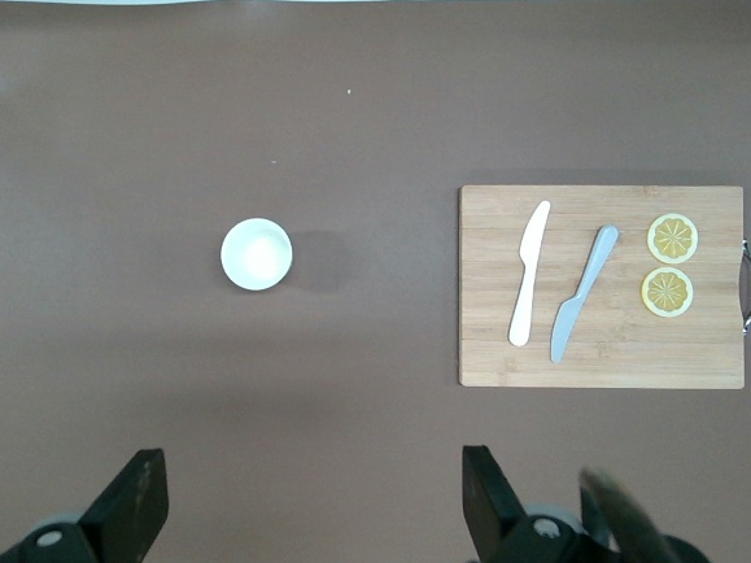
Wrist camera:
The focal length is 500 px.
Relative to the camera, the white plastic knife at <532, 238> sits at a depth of 58.4 cm.
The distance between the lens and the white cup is 56.6 cm.
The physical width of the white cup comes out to 7.6 cm.
